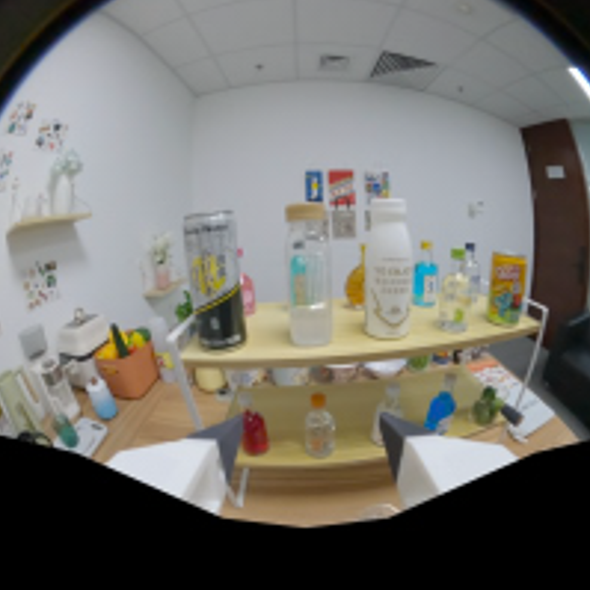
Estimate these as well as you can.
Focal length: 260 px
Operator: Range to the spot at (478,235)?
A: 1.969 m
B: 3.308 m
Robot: A: 1.969 m
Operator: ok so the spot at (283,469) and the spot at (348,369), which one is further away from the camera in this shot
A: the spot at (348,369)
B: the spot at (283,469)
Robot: A: the spot at (348,369)
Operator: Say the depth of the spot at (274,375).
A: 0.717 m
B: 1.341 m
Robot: A: 0.717 m
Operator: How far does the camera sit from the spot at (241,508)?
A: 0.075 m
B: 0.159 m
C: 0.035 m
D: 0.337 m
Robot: D: 0.337 m
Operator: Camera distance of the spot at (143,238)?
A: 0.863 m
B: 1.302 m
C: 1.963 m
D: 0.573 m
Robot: B: 1.302 m
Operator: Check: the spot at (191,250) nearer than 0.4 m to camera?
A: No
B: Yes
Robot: B: Yes
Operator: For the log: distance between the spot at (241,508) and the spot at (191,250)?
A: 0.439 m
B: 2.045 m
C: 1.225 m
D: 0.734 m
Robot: A: 0.439 m
